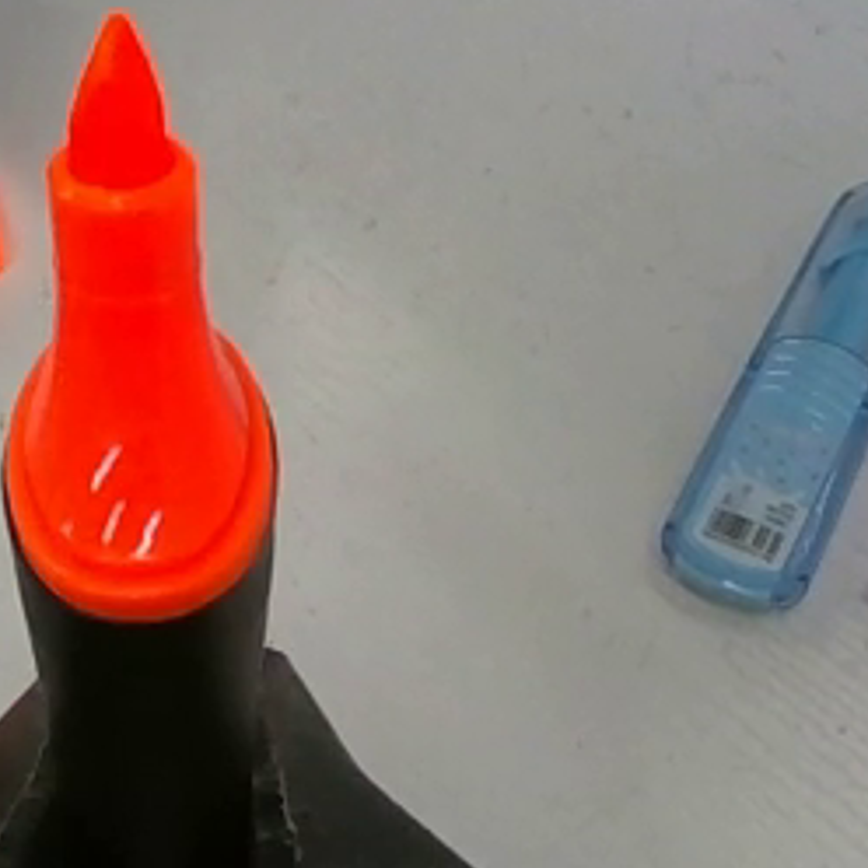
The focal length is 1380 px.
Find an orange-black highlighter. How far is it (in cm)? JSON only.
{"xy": [138, 474], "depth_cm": 7.8}
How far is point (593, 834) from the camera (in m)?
0.254
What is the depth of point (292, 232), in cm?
31.4
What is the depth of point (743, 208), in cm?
27.4
